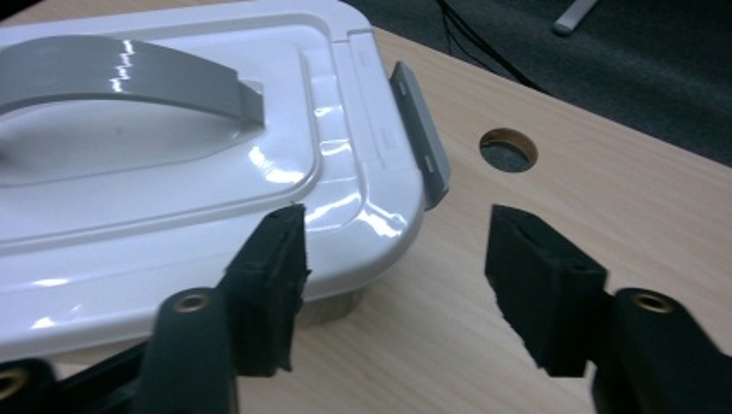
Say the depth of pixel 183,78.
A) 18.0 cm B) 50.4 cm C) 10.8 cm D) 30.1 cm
A
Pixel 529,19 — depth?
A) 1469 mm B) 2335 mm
A
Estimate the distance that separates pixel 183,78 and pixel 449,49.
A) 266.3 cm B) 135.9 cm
B
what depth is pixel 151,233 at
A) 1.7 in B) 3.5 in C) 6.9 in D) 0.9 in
C
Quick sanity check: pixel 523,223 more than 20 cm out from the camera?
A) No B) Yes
A
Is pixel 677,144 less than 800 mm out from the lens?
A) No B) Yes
A
